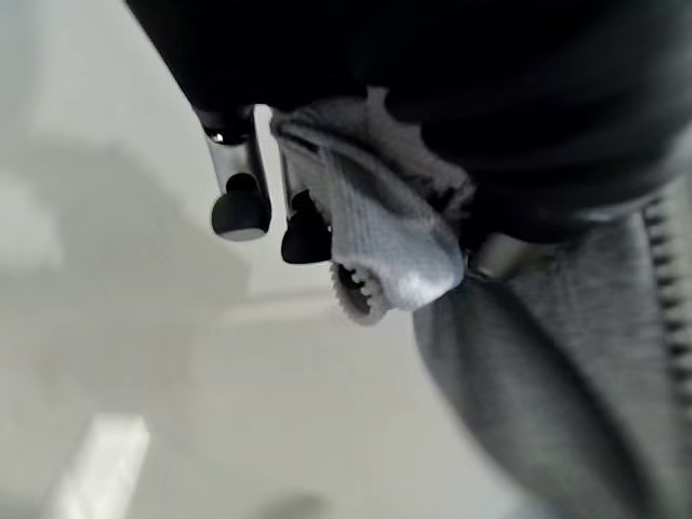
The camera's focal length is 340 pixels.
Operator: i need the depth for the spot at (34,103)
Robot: 12.0 in
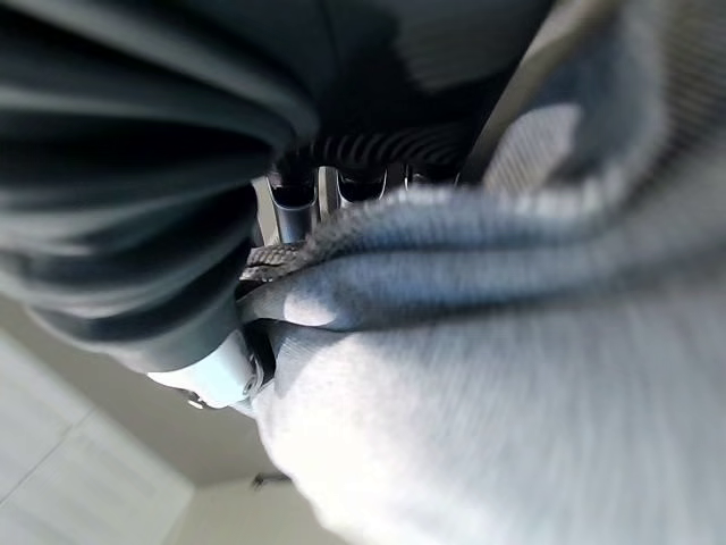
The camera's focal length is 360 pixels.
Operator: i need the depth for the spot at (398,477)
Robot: 3.2 in
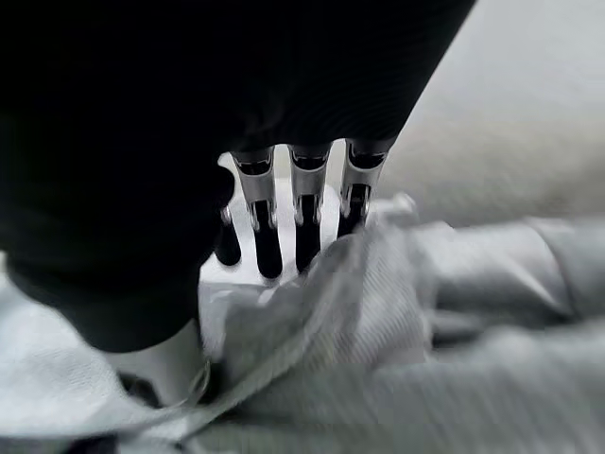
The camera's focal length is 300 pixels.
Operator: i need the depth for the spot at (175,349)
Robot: 3.0 in
